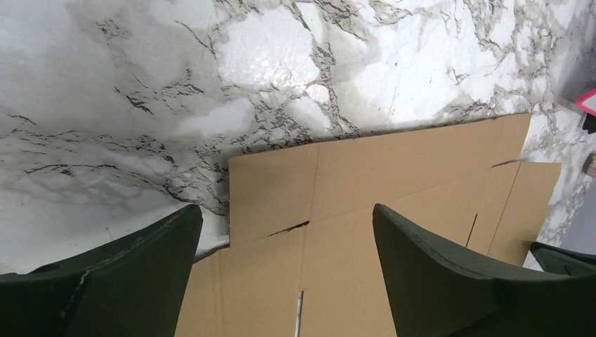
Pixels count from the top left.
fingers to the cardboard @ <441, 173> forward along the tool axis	9.8 centimetres
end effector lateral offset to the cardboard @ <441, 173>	right by 13.9 centimetres
